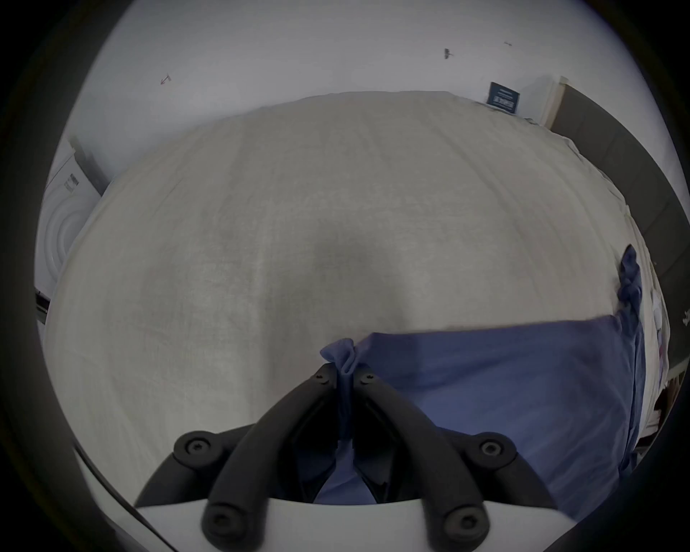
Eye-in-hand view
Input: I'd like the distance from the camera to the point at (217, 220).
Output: 18.1 centimetres
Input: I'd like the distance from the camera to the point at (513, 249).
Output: 14.9 centimetres
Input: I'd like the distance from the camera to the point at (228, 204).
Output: 19.1 centimetres
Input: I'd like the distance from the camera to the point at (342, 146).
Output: 23.5 centimetres
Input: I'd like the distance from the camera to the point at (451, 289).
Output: 13.6 centimetres
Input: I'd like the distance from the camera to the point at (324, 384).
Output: 8.5 centimetres
